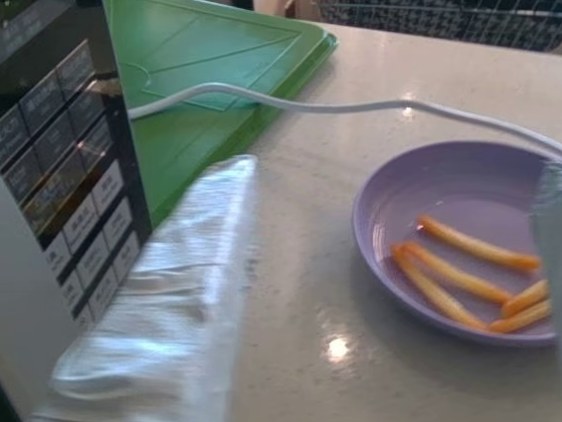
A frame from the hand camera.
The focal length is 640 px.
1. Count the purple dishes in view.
There is one purple dish.
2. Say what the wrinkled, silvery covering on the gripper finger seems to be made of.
It seems to be made of silvery tape or foil.
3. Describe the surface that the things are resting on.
A pale, glossy speckled countertop
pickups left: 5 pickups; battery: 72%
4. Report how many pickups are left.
There are 5 pickups left.
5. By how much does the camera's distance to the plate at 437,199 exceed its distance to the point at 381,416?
11.8 centimetres.
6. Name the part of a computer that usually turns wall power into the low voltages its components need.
The power supply unit
